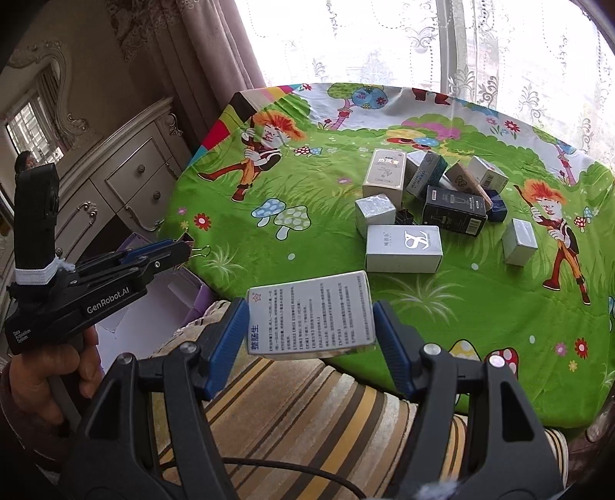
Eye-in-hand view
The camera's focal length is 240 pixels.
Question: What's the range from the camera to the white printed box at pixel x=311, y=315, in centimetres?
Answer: Looks like 11.4 centimetres.

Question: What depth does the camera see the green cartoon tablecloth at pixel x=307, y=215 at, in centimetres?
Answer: Its depth is about 34.2 centimetres.

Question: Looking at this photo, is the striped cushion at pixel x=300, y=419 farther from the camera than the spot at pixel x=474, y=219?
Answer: No.

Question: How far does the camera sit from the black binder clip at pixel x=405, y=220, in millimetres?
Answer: Looks like 276 millimetres.

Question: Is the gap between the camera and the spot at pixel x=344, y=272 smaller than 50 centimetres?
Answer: Yes.

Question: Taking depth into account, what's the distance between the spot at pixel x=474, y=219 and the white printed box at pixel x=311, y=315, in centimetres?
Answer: I get 24.7 centimetres.

